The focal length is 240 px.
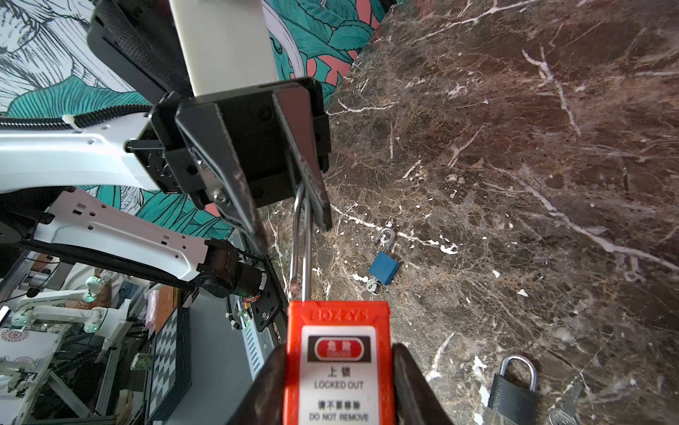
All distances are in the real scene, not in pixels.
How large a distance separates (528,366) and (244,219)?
0.867 ft

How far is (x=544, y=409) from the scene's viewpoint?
19.9 cm

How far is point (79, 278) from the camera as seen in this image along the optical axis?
3.063 ft

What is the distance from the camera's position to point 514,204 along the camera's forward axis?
0.274 m

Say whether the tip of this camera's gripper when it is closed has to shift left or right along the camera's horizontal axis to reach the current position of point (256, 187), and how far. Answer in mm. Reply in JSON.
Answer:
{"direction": "left", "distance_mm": 53}

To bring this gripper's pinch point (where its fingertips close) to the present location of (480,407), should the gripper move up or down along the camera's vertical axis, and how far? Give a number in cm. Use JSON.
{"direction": "down", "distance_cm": 11.5}

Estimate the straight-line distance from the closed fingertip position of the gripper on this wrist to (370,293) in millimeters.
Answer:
265

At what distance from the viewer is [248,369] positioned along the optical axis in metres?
0.450

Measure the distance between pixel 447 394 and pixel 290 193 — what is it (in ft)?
0.814

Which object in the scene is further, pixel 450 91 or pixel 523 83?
pixel 450 91

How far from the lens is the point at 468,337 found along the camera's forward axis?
252 mm

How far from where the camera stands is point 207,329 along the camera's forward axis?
609 millimetres

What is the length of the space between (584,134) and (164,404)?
2.845 ft

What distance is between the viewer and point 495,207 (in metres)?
0.287

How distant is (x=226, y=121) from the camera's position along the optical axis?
0.134 meters

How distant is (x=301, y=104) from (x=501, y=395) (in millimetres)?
274

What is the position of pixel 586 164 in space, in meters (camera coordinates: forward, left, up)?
(0.246, -0.259, 0.055)

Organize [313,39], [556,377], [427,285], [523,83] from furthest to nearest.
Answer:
[313,39], [523,83], [427,285], [556,377]

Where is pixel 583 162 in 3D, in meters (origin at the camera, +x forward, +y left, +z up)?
(0.249, -0.259, 0.057)

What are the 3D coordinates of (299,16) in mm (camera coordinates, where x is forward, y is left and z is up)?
(626, 97, 503)

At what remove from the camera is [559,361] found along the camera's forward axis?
0.205 meters

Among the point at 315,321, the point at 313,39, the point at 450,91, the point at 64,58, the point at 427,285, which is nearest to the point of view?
the point at 315,321

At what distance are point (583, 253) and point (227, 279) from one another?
489 mm

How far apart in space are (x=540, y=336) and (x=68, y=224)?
1.783 feet

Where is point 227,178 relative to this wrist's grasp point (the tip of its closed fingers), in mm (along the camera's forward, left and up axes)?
(9, 46, 67)

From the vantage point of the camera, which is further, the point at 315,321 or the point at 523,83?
the point at 523,83

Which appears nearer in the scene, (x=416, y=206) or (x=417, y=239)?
(x=417, y=239)
